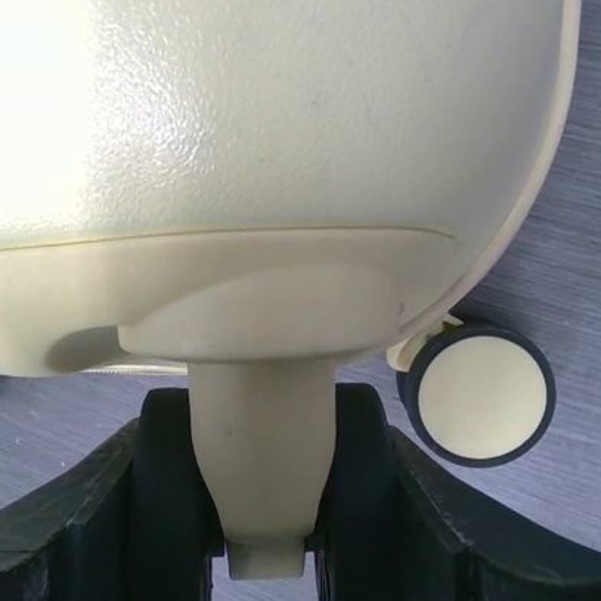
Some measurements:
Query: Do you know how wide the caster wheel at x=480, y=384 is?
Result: ~5.6 cm.
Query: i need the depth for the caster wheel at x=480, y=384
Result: ~24.8 cm.
